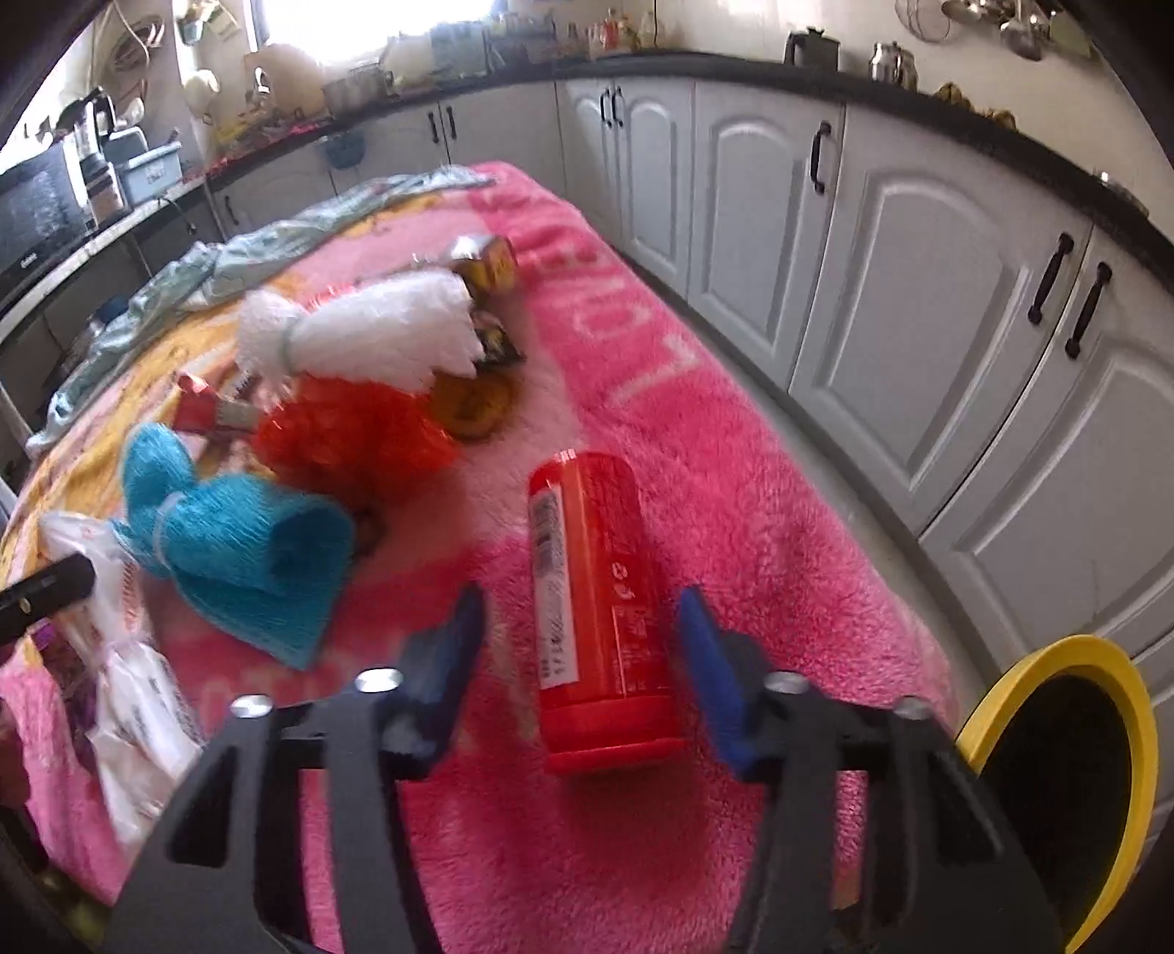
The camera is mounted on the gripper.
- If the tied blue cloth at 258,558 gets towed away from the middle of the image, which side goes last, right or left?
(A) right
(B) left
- (A) right
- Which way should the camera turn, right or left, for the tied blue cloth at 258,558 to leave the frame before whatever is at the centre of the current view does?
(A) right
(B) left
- (A) right
